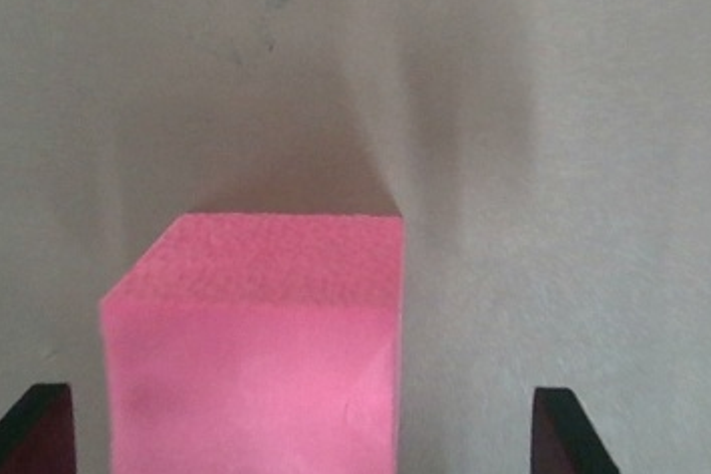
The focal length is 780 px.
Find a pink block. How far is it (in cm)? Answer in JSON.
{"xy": [254, 324], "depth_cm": 14.7}
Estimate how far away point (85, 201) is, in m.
0.21
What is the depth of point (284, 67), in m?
0.20
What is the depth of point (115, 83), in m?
0.20
